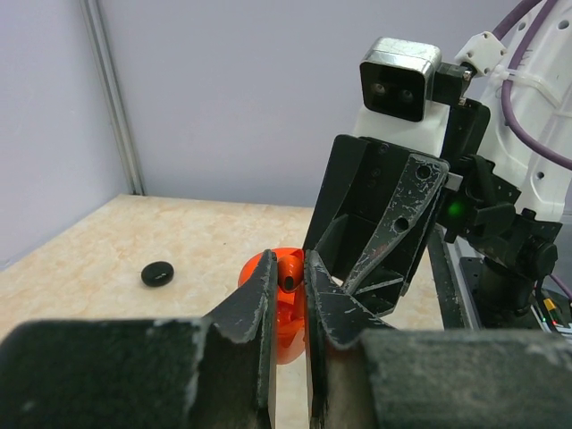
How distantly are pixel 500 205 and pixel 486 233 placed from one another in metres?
0.028

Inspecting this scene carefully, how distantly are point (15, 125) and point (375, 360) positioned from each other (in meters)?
0.752

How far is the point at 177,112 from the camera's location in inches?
31.03

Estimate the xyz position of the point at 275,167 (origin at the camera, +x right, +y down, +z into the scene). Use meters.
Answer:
(-0.034, -0.107, 0.794)

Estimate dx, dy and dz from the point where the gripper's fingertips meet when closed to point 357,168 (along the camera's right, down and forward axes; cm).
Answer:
(4.0, -4.8, 6.5)

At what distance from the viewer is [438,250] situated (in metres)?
0.599

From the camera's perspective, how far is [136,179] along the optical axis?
0.883 m

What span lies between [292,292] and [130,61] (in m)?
0.797

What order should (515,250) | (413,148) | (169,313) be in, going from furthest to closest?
1. (169,313)
2. (515,250)
3. (413,148)

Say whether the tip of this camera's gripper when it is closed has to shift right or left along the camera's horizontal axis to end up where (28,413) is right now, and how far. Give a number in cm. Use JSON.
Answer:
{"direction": "left", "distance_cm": 2.3}

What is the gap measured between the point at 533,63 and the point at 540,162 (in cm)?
10.1

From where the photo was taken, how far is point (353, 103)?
69.2cm

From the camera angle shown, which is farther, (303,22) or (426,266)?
(303,22)

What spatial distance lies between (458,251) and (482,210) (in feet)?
1.029

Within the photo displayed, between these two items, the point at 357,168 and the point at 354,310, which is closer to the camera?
the point at 354,310

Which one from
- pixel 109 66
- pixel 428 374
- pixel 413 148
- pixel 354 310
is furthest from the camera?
pixel 109 66

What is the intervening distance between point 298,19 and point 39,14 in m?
0.461

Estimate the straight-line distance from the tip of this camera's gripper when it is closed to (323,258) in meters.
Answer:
0.070

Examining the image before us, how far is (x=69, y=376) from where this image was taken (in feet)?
0.102

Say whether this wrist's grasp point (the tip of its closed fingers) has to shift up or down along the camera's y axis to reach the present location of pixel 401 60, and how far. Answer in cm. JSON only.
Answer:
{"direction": "up", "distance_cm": 10.6}

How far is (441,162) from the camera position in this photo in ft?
0.641

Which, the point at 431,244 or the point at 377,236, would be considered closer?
the point at 377,236

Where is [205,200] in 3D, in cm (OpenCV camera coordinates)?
(-19.8, -3.3, 80.8)

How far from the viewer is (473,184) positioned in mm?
302

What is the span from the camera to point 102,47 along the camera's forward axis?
0.737 metres

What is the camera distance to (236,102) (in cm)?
74.6

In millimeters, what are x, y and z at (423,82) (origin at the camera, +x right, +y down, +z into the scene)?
(73, -73, 190)
